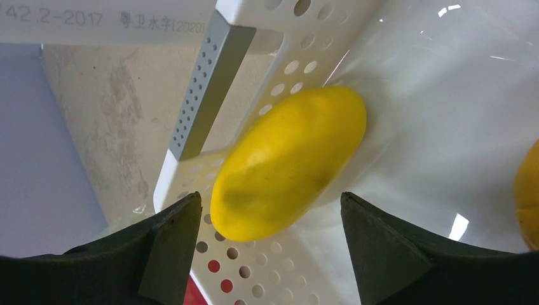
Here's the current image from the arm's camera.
How far does the yellow fruit at x=292, y=152 sit to either side of the jaws? Tell me briefly.
For the yellow fruit at x=292, y=152: 0.4 inches to the right.
From the fingertips, how far forward (along the gripper axis) is the yellow fruit at x=292, y=152? Answer in a sentence.
I'd say 0.3 inches.
